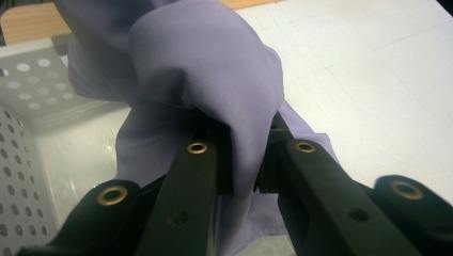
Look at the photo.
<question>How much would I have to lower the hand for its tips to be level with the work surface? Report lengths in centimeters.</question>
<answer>I'd estimate 16.0 centimeters.</answer>
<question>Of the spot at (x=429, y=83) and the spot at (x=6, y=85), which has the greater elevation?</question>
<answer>It's the spot at (x=6, y=85).</answer>
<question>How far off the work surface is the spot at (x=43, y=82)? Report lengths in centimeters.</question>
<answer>It's 4.9 centimeters up.</answer>
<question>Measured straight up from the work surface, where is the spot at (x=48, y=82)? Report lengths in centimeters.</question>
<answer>It's 4.8 centimeters up.</answer>
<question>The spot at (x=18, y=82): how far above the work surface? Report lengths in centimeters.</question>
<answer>Its height is 5.6 centimeters.</answer>
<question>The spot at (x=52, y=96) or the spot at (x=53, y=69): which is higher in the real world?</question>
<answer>It's the spot at (x=53, y=69).</answer>
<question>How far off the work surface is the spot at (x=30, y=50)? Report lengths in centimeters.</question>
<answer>It's 8.3 centimeters up.</answer>
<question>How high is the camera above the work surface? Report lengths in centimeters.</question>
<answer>It's 25.3 centimeters up.</answer>
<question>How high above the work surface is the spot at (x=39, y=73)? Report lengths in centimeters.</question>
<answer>Its height is 6.0 centimeters.</answer>
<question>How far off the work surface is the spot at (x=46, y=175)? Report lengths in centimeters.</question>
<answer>Its height is 0.0 centimeters.</answer>
